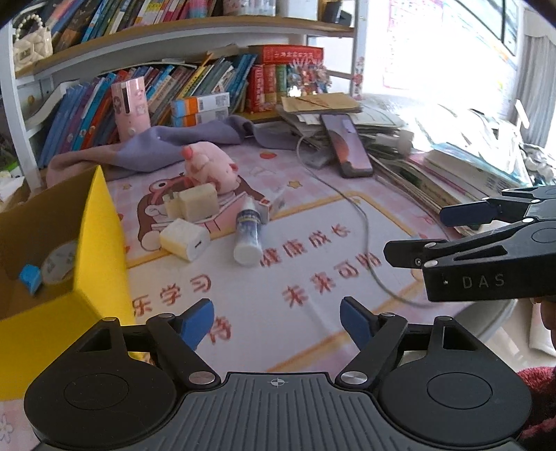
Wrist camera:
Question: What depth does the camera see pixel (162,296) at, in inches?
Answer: About 10 in.

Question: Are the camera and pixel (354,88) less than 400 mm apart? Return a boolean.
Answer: False

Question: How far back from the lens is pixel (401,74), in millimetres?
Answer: About 1024 mm.

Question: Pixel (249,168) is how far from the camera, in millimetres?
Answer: About 489 mm.

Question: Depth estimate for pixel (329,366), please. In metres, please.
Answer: About 0.21 m.

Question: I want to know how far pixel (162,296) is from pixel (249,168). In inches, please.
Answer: About 12 in.

